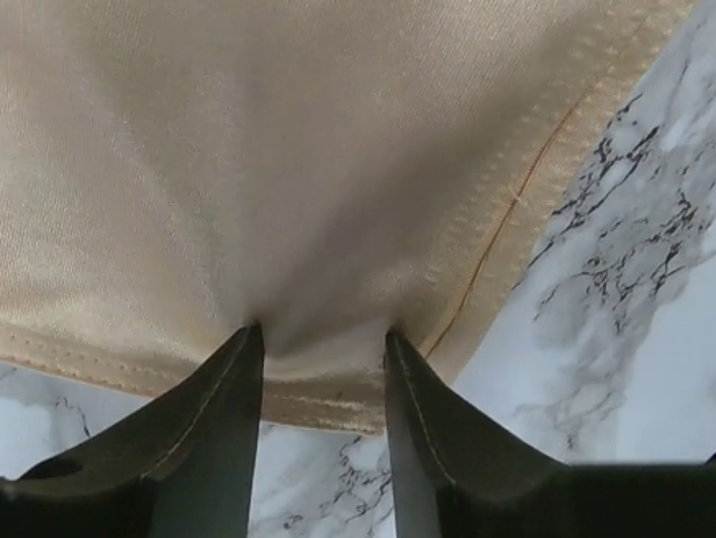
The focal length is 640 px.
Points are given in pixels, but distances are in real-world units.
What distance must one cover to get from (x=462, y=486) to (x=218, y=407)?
0.047 m

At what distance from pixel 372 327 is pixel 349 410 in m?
0.028

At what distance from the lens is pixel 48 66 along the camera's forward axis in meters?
0.115

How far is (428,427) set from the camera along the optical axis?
0.290 feet

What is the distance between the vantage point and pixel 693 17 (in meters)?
0.109

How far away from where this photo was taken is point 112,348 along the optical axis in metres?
0.151

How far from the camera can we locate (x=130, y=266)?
138mm

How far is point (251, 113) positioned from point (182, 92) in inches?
0.51

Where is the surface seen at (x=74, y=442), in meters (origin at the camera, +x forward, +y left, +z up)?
(0.174, 0.077, -0.047)

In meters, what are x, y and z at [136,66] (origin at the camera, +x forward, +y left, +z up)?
(0.114, 0.040, 0.036)

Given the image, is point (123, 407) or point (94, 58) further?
point (123, 407)

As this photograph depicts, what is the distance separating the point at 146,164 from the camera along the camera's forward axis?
0.125m

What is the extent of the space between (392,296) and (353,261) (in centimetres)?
1.2

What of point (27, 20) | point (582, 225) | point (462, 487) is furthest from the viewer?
point (582, 225)

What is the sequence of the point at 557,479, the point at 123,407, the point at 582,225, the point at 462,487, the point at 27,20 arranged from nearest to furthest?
the point at 557,479 → the point at 462,487 → the point at 27,20 → the point at 582,225 → the point at 123,407

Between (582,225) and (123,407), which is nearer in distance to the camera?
(582,225)

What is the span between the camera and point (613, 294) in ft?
0.470

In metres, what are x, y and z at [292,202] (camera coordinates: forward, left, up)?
(0.128, 0.013, 0.013)

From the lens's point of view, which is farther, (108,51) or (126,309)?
(126,309)

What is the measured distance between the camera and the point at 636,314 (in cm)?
14.6

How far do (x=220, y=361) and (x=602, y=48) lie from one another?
0.088 meters

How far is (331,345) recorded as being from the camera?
0.487ft

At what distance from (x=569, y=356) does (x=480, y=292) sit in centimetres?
3.2
